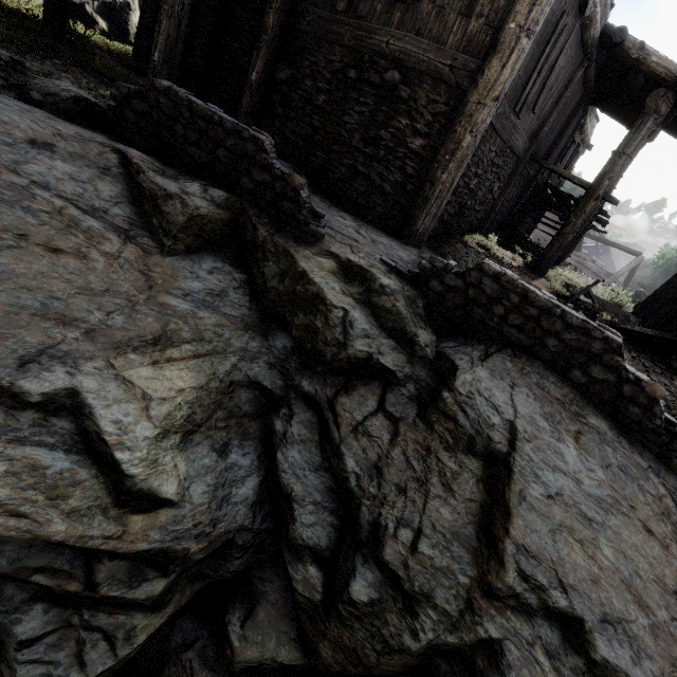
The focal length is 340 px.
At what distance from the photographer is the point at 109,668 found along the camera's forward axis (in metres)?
3.13

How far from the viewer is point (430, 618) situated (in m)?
3.06

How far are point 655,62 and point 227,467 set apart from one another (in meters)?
12.2

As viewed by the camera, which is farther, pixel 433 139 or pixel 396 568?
pixel 433 139

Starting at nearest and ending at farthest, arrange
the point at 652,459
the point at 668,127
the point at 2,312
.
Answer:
the point at 2,312 < the point at 652,459 < the point at 668,127

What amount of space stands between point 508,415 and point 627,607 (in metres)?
1.80

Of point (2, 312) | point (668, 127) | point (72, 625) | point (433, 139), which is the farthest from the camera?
point (668, 127)

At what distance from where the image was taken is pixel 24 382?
250 cm

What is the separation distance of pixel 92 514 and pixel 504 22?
7969 millimetres

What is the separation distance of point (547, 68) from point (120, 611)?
1106 cm

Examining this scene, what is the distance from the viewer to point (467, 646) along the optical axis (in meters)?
3.00

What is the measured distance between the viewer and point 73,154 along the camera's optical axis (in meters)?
3.52

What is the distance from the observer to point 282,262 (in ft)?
13.6

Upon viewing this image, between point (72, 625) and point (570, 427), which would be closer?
point (72, 625)

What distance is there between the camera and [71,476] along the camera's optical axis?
105 inches

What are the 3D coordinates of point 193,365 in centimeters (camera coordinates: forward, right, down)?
(345, -148, 27)

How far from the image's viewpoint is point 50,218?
121 inches

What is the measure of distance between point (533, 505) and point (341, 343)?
2546 millimetres

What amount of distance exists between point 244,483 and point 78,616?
5.61ft

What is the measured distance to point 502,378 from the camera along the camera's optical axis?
3.97 metres

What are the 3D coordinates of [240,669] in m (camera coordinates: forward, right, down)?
(3.60, -1.04, 3.52)

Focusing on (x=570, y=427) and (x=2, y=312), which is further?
(x=570, y=427)

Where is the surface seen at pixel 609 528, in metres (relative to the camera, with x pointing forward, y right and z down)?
(3.25, 2.61, 1.82)
